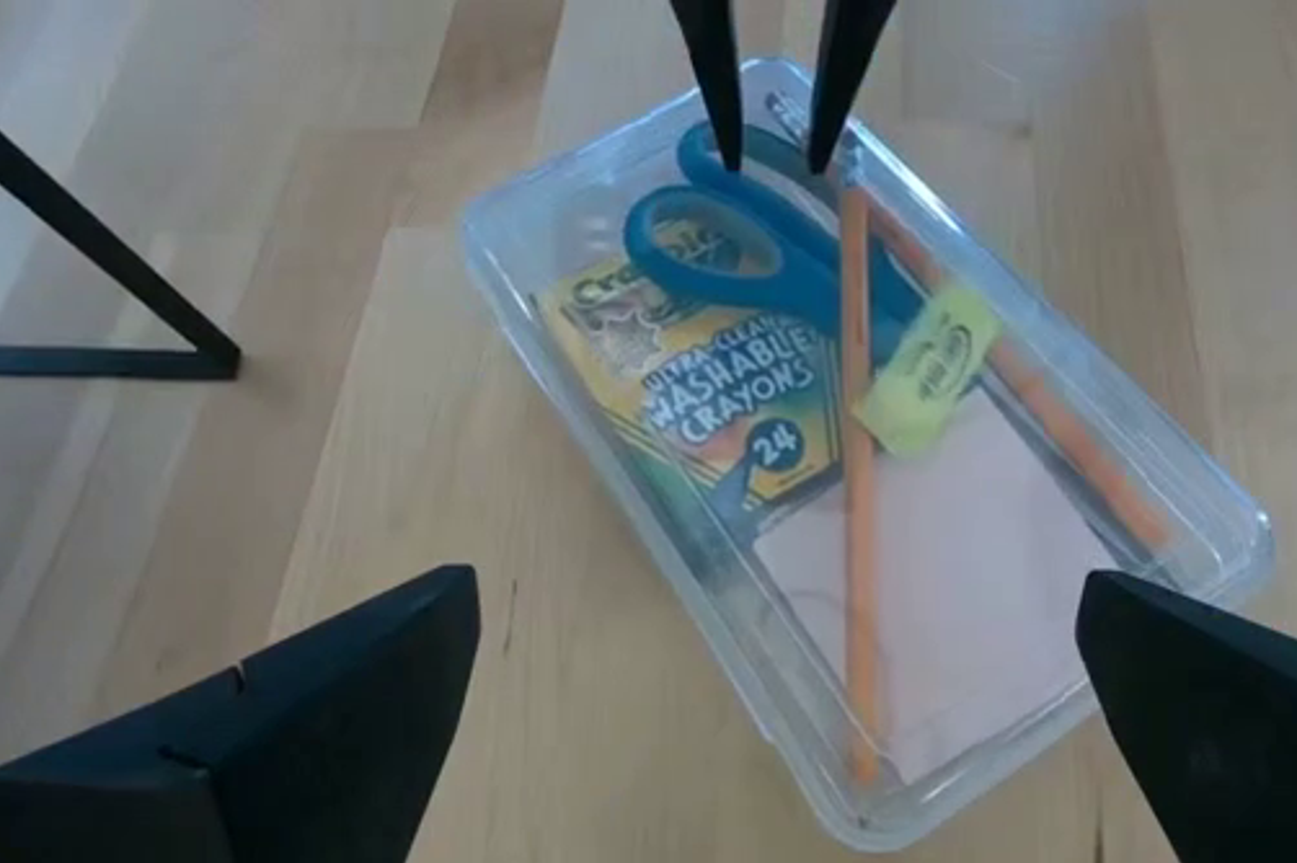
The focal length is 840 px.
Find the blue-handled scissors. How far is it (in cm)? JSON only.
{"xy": [781, 241], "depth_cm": 25.3}
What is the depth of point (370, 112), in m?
0.336
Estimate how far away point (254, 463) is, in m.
0.276
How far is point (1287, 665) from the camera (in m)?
0.078
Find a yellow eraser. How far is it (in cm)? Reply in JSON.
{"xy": [908, 409], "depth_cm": 23.9}
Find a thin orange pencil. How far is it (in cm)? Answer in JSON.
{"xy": [856, 205], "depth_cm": 25.4}
